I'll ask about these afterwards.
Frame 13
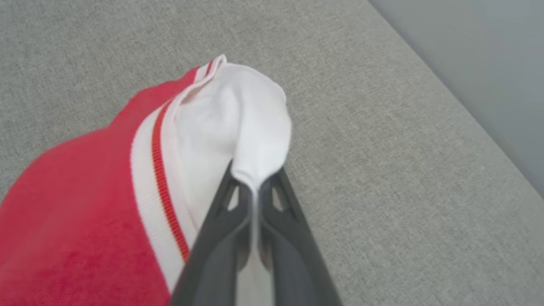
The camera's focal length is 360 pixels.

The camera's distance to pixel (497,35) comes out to four hundred nine millimetres.
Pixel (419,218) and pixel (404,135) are fifty-five millimetres apart.
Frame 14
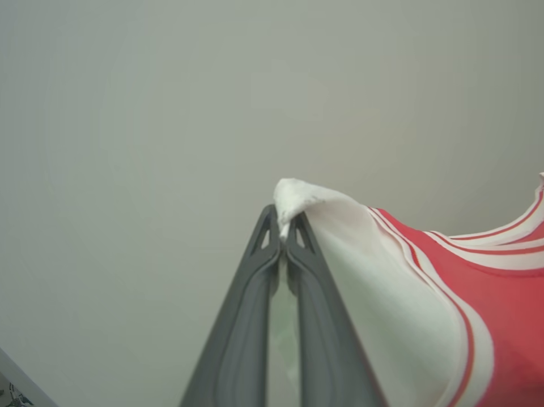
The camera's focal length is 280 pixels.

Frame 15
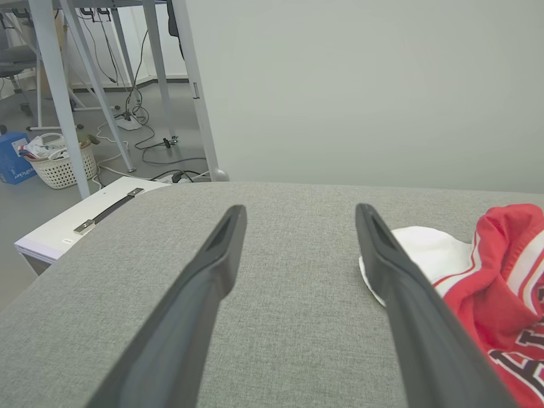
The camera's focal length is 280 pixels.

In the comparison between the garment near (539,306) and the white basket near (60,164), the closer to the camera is the garment.
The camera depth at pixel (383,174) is six hundred millimetres.
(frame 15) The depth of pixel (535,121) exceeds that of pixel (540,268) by two hundred seventy-three millimetres.
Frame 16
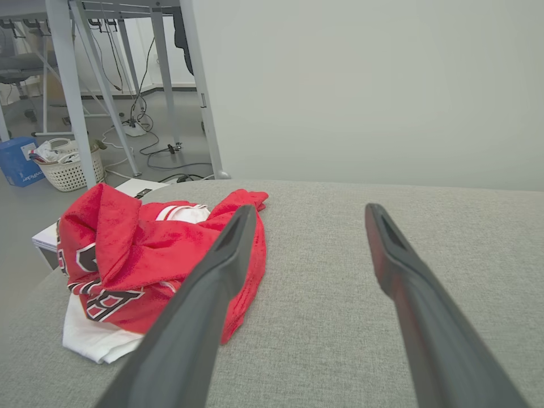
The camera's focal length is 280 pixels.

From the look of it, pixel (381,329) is two hundred twenty-nine millimetres from the camera.
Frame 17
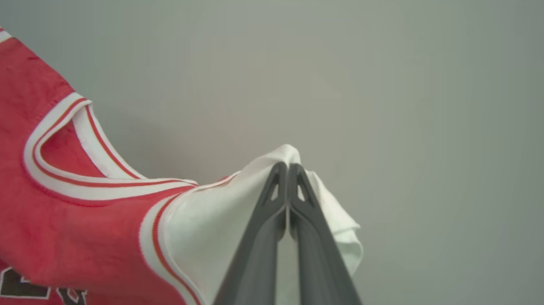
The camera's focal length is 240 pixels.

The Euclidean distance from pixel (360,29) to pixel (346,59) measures thirty-five millimetres.
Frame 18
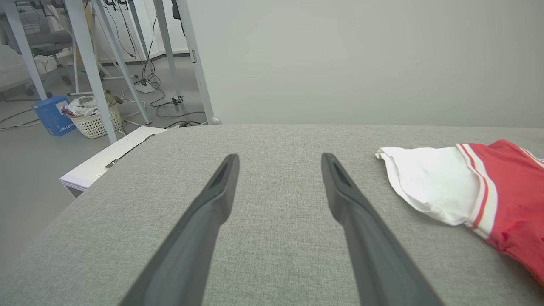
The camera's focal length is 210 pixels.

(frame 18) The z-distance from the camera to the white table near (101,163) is six hundred forty millimetres.
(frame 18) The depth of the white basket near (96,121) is one thousand eighty-eight millimetres.
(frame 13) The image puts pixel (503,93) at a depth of four hundred thirty-six millimetres.
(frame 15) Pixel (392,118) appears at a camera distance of five hundred twenty-six millimetres.
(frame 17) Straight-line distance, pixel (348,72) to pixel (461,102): one hundred thirty millimetres.
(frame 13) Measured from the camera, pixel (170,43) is two hundred twenty-nine millimetres away.
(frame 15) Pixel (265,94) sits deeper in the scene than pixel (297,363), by three hundred seventy-four millimetres.
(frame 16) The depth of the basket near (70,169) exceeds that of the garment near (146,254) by one thousand thirteen millimetres.
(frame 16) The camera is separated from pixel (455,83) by five hundred twelve millimetres.
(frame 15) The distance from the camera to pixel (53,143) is one thousand two hundred eighty-three millimetres.
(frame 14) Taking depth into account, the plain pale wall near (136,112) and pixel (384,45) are three hundred ninety-six millimetres apart.
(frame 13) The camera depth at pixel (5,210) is one hundred seventy-six millimetres.
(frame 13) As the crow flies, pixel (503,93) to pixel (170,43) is three hundred ninety-nine millimetres.
